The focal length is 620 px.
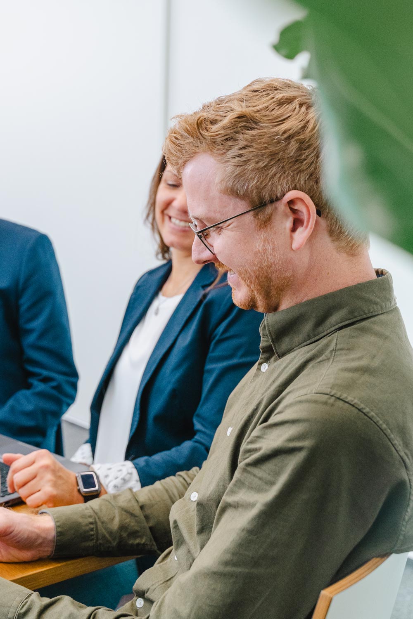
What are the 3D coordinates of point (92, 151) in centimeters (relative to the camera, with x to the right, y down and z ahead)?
(-60, -84, 329)

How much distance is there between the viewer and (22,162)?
3670 mm

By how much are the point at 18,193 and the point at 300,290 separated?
3.26 metres

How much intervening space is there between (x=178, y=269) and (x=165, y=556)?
0.81 m

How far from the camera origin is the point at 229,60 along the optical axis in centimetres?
268

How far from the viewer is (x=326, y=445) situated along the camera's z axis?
0.64 metres

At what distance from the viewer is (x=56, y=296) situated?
1.79 m

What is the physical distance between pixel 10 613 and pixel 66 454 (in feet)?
7.62

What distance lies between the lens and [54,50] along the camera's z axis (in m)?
3.36

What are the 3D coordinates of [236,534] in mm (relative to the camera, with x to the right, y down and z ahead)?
(33, 249, 687)

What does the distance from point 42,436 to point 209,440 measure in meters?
0.59

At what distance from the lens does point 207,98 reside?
280cm

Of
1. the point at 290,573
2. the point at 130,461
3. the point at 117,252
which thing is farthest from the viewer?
the point at 117,252

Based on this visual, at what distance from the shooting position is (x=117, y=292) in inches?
131

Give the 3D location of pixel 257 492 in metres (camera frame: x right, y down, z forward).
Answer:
(0.06, 0.21, 0.70)

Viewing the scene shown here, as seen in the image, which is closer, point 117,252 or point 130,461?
point 130,461

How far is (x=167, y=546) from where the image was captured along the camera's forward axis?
3.76 feet

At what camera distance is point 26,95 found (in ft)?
11.7

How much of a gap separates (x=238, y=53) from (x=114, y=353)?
5.20 ft

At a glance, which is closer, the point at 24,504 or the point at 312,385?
the point at 312,385

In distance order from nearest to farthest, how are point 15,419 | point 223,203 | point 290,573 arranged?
1. point 290,573
2. point 223,203
3. point 15,419

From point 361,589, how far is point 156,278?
1.19m

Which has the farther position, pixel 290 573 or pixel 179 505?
pixel 179 505
